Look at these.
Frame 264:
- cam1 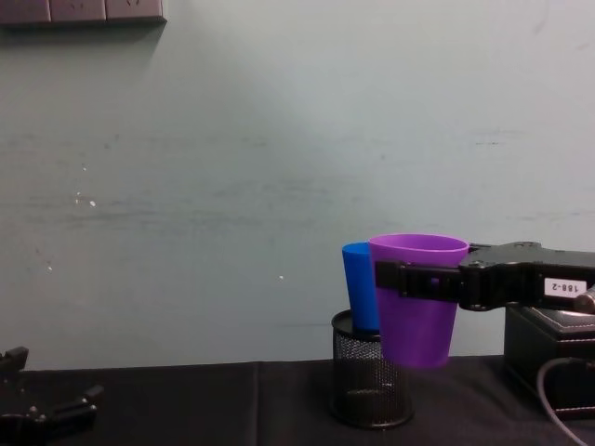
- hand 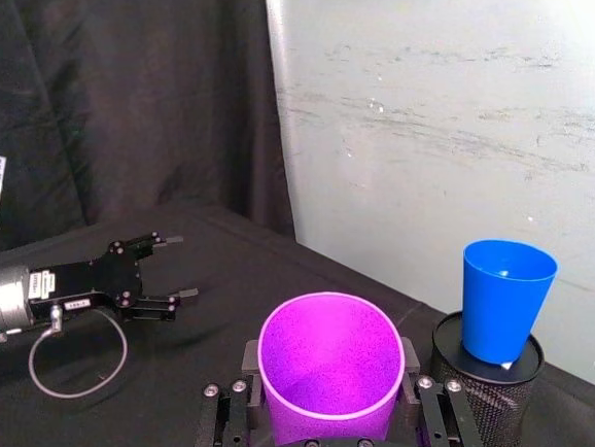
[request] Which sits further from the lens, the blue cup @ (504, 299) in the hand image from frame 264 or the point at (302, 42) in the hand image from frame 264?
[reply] the point at (302, 42) in the hand image from frame 264
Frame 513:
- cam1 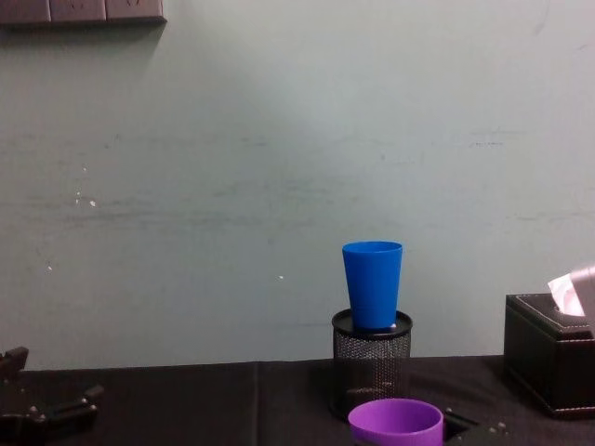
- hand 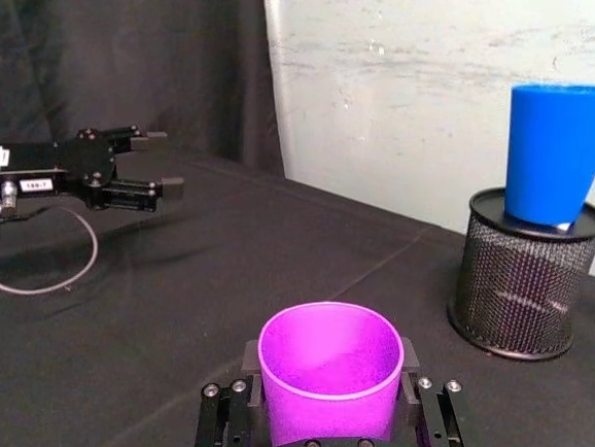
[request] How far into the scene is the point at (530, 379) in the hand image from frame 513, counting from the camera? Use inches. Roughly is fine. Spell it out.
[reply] ten inches
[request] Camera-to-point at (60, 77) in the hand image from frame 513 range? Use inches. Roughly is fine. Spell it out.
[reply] twenty-eight inches
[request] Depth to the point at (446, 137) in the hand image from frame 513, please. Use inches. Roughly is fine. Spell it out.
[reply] twenty-nine inches
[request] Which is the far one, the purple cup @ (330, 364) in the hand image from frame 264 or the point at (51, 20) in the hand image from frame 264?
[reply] the point at (51, 20) in the hand image from frame 264
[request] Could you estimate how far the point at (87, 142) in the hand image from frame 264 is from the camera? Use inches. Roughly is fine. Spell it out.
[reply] thirty-one inches
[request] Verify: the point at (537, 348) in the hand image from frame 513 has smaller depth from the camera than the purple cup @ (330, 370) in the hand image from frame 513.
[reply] no
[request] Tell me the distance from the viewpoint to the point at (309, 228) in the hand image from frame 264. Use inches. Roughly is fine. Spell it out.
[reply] forty-five inches
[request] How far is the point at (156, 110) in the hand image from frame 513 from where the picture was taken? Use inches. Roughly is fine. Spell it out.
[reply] thirty-two inches
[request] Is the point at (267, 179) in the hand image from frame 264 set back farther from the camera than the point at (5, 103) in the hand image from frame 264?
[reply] yes
